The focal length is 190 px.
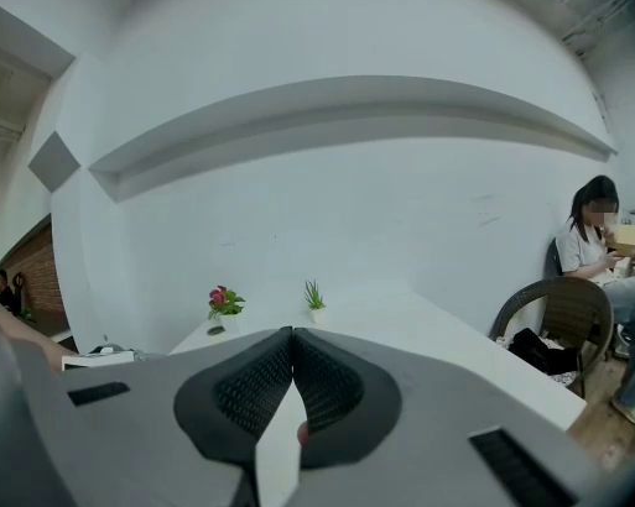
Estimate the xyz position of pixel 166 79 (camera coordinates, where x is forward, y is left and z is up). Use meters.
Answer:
(0.374, 0.534, 0.629)

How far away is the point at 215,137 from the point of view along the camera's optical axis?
22.11 inches

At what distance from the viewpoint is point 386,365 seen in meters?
0.072

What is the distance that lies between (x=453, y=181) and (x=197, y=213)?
1.011 m

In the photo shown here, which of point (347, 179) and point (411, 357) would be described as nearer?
point (411, 357)

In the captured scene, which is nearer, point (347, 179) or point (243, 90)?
point (243, 90)

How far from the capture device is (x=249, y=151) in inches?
22.86

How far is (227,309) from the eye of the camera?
55.0 cm

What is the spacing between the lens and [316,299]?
1.940ft

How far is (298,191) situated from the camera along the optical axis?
2.013 ft

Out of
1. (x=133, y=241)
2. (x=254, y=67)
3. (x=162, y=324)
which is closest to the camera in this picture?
(x=254, y=67)

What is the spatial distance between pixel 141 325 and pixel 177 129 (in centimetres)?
90.8

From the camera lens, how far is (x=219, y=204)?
1.971 feet

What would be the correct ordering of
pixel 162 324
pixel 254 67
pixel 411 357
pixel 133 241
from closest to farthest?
1. pixel 411 357
2. pixel 254 67
3. pixel 133 241
4. pixel 162 324

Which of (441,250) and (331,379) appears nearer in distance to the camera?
(331,379)

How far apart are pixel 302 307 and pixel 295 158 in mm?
533

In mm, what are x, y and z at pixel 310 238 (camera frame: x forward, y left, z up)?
(639, 25, 53)

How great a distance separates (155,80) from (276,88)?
0.514 metres

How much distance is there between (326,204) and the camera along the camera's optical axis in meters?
0.626

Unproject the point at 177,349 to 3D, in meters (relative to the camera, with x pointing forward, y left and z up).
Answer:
(0.462, 0.424, -0.315)

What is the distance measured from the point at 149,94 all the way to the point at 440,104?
3.864 ft

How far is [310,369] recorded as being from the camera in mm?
94

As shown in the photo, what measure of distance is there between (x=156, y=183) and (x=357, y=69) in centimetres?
85.9
